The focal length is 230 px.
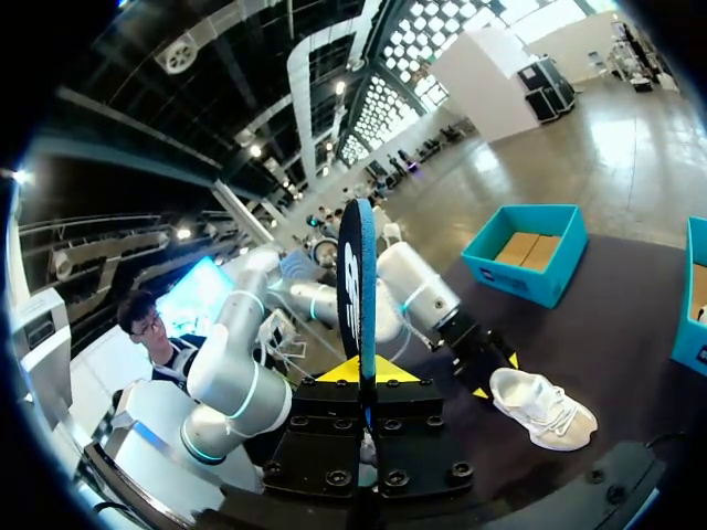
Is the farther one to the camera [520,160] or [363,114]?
[363,114]

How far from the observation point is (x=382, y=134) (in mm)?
7169

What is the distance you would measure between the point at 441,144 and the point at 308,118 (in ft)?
14.093

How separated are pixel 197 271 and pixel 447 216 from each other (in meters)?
3.548

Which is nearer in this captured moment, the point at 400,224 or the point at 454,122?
the point at 400,224

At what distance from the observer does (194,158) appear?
13.512ft

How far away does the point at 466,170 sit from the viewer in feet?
15.368

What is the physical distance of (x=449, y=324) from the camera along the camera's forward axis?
0.435m

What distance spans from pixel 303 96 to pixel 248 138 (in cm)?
193.5

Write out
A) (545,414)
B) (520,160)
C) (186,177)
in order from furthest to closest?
(186,177)
(520,160)
(545,414)

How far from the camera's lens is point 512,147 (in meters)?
3.812

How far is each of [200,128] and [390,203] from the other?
18.830ft

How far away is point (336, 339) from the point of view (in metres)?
3.245

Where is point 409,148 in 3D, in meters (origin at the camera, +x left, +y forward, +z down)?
(-1.366, 7.065, -4.204)

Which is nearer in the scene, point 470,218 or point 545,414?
point 545,414

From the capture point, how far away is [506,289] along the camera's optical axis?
66.8 centimetres

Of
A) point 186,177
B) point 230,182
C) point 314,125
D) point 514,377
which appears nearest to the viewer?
point 514,377

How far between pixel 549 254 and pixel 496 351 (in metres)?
0.474

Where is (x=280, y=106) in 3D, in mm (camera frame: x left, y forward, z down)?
(2331, 4628, -4324)

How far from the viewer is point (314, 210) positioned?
7.489m

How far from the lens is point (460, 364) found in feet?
1.399

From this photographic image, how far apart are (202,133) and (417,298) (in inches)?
237.61

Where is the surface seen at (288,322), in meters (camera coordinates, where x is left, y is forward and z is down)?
(1.600, 4.369, 1.021)
